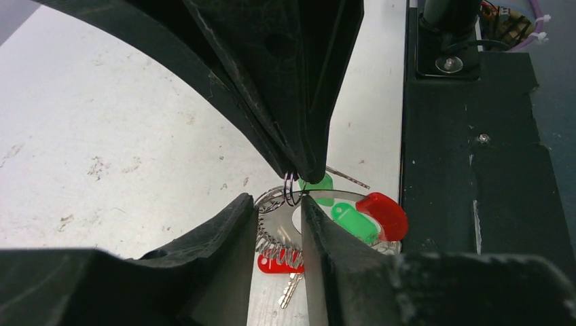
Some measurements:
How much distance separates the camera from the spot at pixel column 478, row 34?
~37.9 cm.

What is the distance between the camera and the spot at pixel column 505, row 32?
~37.6 cm.

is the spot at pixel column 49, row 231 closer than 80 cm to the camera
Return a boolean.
True

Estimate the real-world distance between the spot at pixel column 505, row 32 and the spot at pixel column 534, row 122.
~15.1 cm.

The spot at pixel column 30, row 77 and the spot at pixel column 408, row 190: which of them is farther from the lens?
The spot at pixel column 30, row 77.

